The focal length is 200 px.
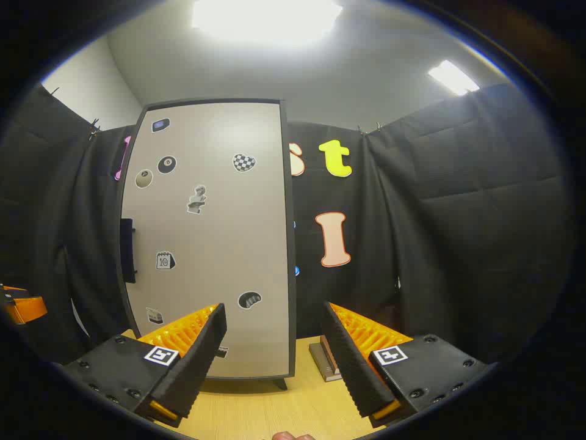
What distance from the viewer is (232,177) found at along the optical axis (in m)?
0.377

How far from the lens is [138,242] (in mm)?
312

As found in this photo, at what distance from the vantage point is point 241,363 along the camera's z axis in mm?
333

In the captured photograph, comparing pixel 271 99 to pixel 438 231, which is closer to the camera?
pixel 271 99

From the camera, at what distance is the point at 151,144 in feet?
1.115

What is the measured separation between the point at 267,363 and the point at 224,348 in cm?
11.4

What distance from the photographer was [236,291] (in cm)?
35.4

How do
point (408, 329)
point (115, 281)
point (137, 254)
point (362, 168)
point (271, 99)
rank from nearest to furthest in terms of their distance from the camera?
point (137, 254)
point (271, 99)
point (115, 281)
point (408, 329)
point (362, 168)

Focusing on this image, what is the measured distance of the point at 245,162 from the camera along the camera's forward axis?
38.7 cm

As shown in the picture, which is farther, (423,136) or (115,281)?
(423,136)

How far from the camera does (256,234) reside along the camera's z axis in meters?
0.375

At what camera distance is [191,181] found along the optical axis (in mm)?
356

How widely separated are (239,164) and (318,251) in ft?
2.286

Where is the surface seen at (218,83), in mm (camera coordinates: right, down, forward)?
(-793, -1805, 1601)

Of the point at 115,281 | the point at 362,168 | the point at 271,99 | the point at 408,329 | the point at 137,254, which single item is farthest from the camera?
the point at 362,168

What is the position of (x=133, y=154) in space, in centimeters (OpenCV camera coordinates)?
(-37.5, -18.3, 32.5)

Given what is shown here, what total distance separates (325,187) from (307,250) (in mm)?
394

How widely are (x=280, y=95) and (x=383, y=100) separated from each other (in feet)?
3.944

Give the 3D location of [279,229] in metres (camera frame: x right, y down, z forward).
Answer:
(-0.026, 0.021, 0.386)

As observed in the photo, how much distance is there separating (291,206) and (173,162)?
28.3 centimetres

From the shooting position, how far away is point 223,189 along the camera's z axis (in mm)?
370

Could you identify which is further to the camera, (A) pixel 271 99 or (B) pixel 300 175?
(B) pixel 300 175

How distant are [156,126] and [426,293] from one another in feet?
4.360
